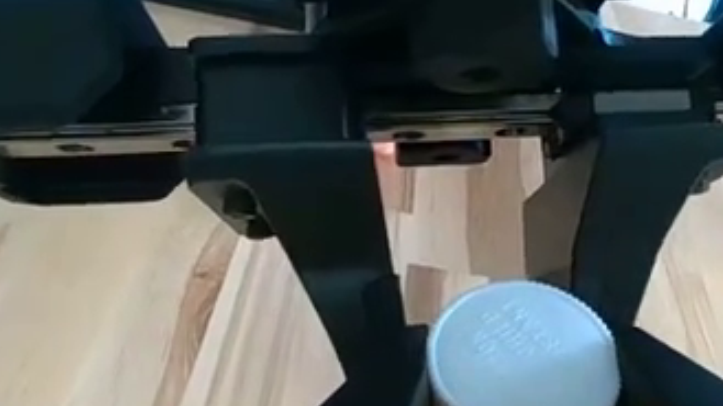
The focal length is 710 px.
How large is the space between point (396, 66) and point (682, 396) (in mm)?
67

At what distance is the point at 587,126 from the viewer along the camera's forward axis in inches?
4.74

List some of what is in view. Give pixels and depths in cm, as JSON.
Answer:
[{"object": "white cap", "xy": [521, 363], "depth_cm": 9.4}]

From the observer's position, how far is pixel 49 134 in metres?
0.105

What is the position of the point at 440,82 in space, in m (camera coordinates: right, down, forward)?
(0.013, -0.019, 0.111)

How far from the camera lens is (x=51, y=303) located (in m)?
0.327

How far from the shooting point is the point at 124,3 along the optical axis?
10.3cm

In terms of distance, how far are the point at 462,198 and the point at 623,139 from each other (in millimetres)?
305

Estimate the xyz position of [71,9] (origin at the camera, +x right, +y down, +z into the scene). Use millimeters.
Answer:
(-37, -25, 100)

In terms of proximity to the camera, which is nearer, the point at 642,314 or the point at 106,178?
the point at 106,178

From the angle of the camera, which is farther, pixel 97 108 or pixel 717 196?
pixel 717 196

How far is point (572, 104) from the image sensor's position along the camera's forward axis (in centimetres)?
12.4

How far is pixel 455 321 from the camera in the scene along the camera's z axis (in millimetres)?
99

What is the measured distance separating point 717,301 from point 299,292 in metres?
0.233

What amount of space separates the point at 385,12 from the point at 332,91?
0.048 feet

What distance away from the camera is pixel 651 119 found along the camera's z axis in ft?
0.387

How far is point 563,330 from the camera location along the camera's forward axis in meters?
0.097
